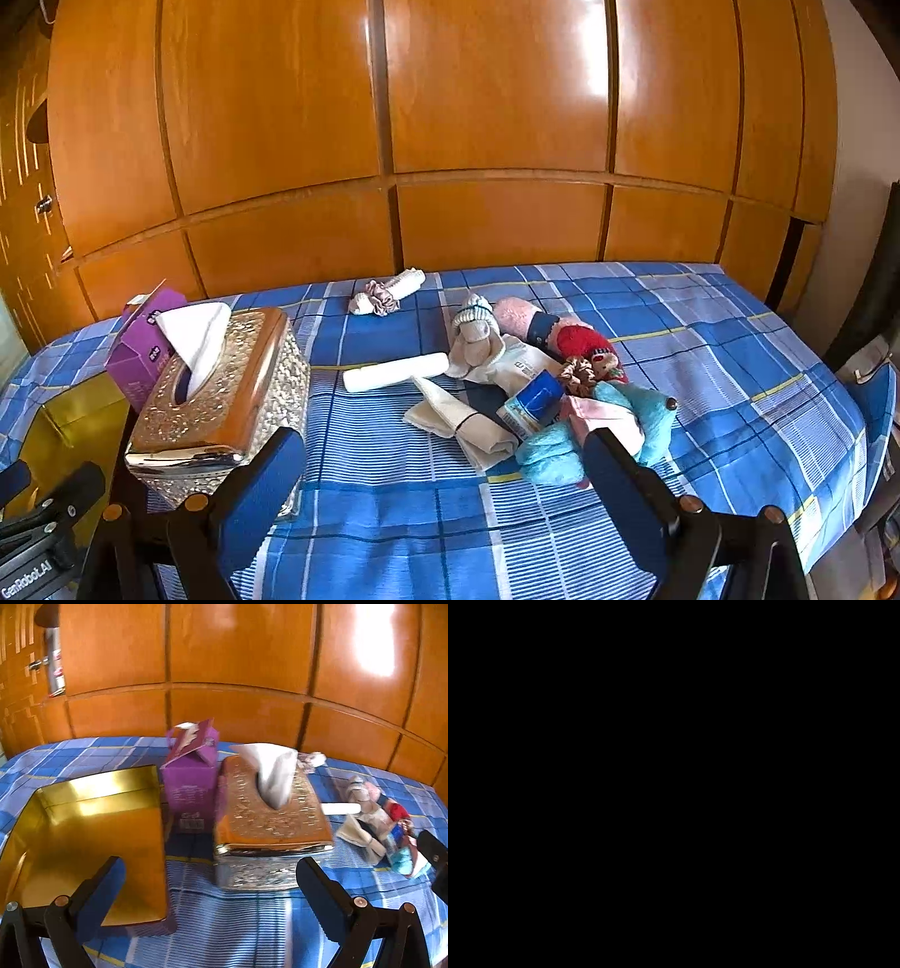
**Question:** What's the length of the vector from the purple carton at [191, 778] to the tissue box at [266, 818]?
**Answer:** About 9.8 centimetres.

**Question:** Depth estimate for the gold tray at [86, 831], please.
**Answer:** About 28.1 centimetres.

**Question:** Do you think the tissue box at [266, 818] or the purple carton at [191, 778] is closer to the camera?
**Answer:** The tissue box.

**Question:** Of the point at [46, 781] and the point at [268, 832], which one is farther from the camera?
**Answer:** The point at [46, 781].

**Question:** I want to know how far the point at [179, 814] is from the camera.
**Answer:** About 27.1 centimetres.

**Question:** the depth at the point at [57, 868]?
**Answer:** About 21.5 centimetres.

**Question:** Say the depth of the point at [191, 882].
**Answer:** About 23.2 centimetres.

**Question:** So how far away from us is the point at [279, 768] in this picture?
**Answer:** About 23.0 centimetres.

